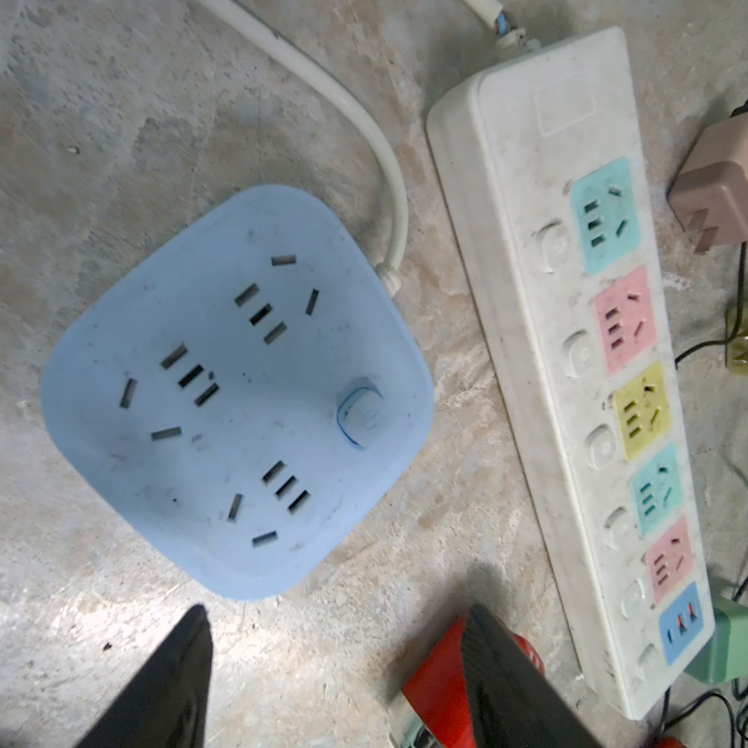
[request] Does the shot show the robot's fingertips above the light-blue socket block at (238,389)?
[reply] no
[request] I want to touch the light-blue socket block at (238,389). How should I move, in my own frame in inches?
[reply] 1.1 inches left, 1.3 inches up and 1.6 inches forward
